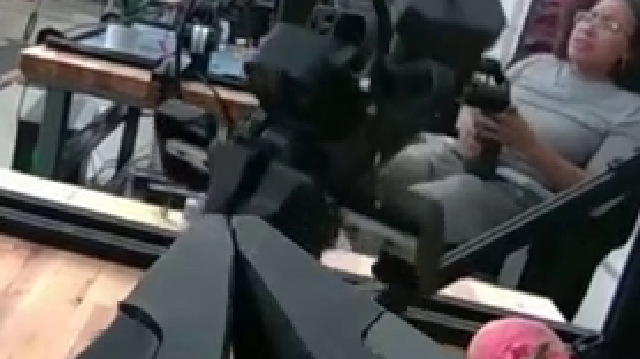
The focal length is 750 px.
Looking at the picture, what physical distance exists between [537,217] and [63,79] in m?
1.27

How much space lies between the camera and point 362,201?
0.42 metres

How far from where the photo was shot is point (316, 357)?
68 millimetres

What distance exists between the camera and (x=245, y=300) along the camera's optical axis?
0.09 metres

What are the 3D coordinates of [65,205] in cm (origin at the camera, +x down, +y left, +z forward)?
(3.0, 27.7, 78.5)

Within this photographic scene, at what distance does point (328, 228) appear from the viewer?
42.0cm

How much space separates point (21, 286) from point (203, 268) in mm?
601

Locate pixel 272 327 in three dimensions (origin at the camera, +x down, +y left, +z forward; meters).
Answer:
(0.016, 0.005, 0.080)

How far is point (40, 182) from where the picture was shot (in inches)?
33.12

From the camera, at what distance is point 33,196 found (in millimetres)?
783

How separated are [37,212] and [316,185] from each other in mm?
448

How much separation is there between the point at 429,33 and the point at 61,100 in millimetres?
1590

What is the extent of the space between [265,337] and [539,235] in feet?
2.23

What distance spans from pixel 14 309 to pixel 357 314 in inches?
22.77

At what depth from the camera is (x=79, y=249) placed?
723 millimetres

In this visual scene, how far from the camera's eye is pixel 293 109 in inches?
16.83

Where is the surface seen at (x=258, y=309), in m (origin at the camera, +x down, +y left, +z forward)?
(0.014, 0.007, 0.085)

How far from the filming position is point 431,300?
0.78m
